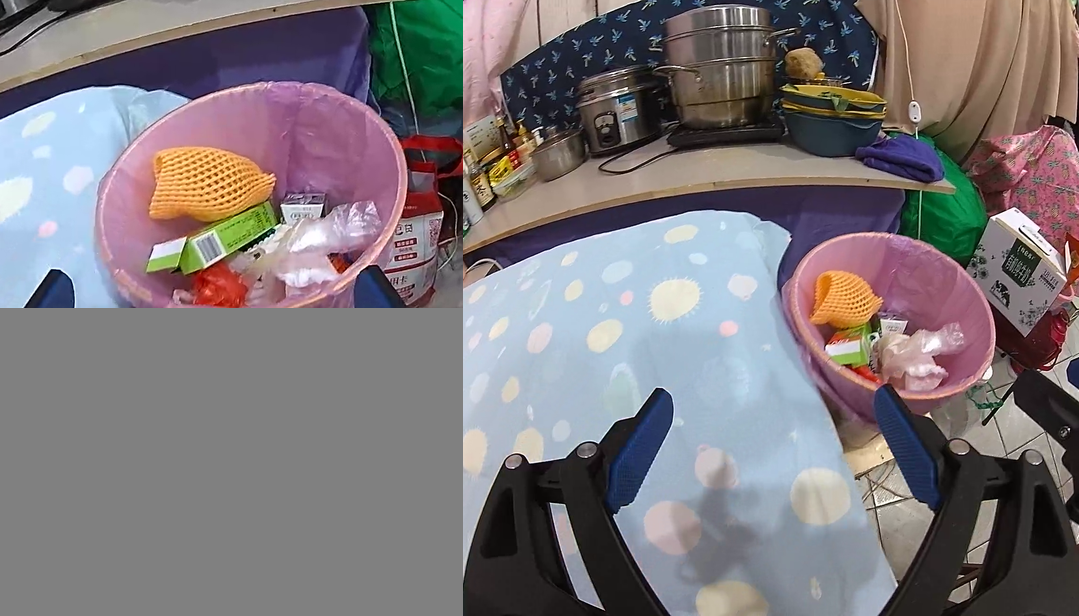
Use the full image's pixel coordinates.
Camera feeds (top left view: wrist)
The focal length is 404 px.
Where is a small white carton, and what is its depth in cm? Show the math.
Location: (303, 206)
Edges: (282, 211), (324, 203)
Apparent size = sqrt((324 - 282)^2 + (211 - 203)^2) = 43 px
Physical size ≈ 4.5 cm
Distance = focal length * physical size / apparent size = 404 * 4.5 / 43 = 42.3 cm
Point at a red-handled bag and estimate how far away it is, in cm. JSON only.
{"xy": [428, 212], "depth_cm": 73.0}
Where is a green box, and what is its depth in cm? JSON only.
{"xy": [212, 238], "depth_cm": 34.2}
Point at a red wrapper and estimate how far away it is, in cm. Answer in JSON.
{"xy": [218, 285], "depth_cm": 32.6}
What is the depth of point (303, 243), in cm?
30.1
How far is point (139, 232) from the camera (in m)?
0.35
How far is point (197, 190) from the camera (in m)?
0.36
